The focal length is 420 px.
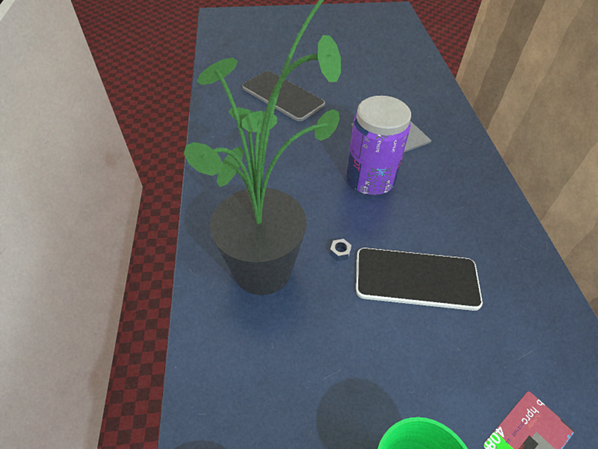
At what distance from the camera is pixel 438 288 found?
54.0 cm

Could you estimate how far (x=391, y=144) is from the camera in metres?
0.569

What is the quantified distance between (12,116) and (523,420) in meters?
0.876

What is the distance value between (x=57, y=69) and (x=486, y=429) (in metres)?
1.013

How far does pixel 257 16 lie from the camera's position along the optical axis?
101.0cm

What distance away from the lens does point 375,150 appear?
1.896 ft

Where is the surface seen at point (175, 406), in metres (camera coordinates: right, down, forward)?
(-0.132, 0.194, 0.453)

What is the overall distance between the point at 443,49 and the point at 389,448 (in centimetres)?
213.6

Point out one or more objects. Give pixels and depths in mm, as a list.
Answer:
- nut [341,245]: 583 mm
- phone [418,279]: 548 mm
- jar [377,144]: 568 mm

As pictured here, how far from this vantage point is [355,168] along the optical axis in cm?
62.3

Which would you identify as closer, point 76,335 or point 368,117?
point 368,117

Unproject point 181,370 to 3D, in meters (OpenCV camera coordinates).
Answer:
(-0.132, 0.164, 0.477)

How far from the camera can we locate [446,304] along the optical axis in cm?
52.7

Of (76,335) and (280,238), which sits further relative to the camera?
(76,335)

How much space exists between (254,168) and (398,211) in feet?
0.920

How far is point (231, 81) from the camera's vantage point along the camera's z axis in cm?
83.9

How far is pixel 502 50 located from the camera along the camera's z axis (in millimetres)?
1028

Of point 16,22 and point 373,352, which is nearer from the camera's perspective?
point 373,352
